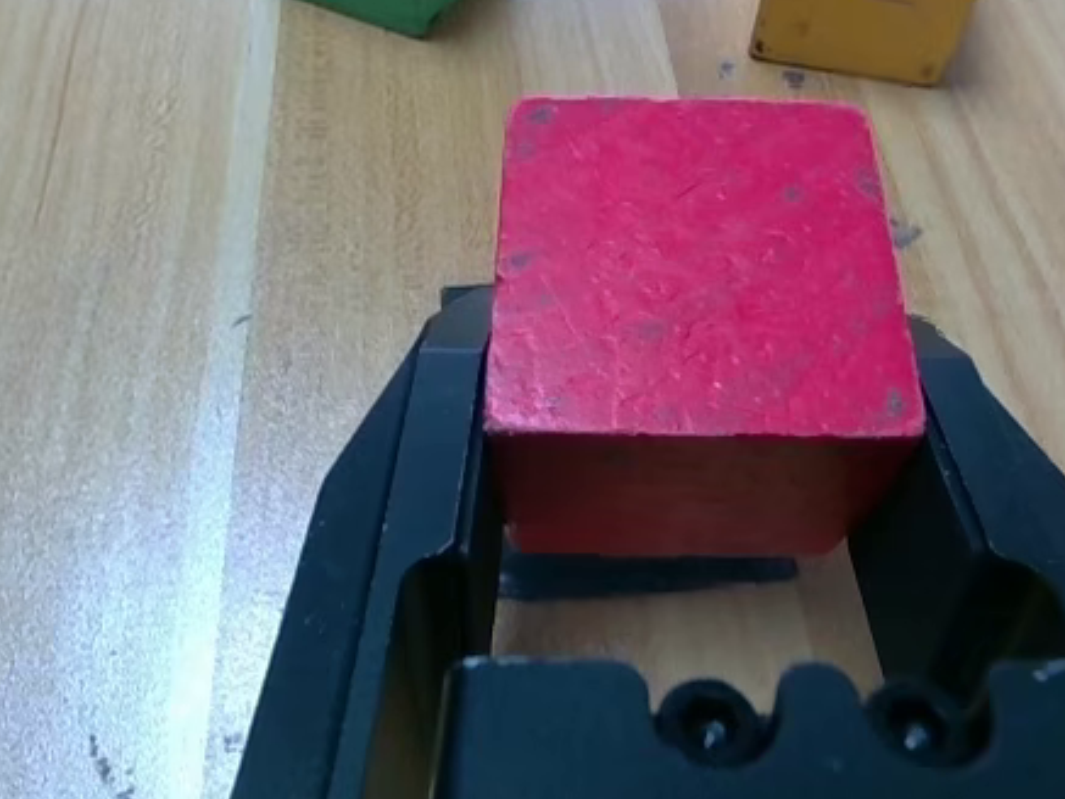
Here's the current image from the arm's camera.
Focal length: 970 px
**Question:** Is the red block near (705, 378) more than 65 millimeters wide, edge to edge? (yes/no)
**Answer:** No.

